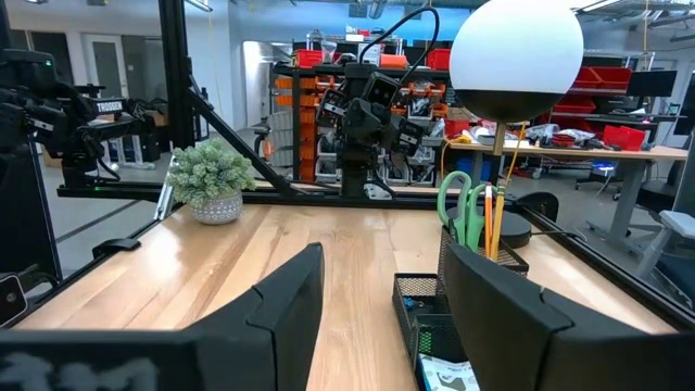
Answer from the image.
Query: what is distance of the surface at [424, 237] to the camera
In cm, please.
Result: 62.7
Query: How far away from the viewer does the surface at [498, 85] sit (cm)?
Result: 51.9
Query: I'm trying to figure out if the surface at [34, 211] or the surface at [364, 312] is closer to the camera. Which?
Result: surface at [364, 312]
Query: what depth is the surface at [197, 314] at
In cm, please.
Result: 39.4
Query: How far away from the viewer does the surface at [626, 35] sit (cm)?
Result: 459.0
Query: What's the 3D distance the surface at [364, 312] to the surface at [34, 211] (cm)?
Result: 196.7
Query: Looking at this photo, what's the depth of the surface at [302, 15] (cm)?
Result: 488.3
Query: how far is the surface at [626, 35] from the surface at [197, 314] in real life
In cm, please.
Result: 611.3
